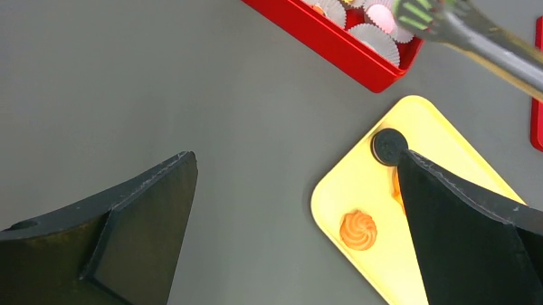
<question>If grasping right here misses the pink cookie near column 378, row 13, should the retry be further to the right or left in the camera view?</question>
<answer>right</answer>
<question>If only the right half of the picture were kept, would the pink cookie be cropped out?</question>
<answer>no</answer>
